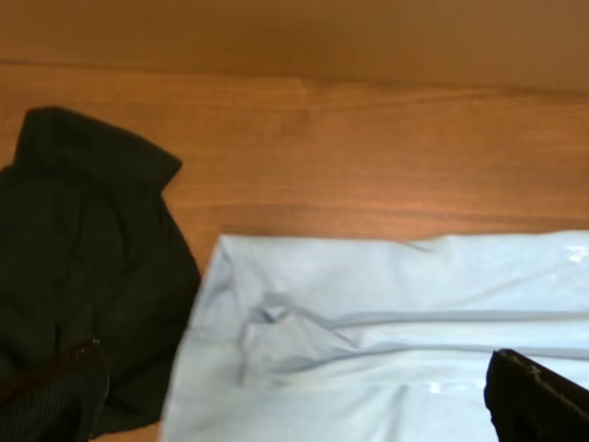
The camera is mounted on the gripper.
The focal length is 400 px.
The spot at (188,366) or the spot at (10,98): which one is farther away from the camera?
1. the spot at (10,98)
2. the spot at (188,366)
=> 1.
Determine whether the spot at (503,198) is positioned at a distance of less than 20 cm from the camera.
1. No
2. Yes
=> 1.
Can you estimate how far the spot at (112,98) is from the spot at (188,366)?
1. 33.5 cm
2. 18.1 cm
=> 1.
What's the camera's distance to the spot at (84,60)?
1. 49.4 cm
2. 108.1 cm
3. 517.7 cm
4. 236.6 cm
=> 1.
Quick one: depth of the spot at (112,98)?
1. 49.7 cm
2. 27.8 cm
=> 1.
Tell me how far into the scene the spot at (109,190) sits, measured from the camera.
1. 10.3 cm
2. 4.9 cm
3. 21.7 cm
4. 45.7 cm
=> 4.
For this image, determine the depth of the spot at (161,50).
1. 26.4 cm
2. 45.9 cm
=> 2.
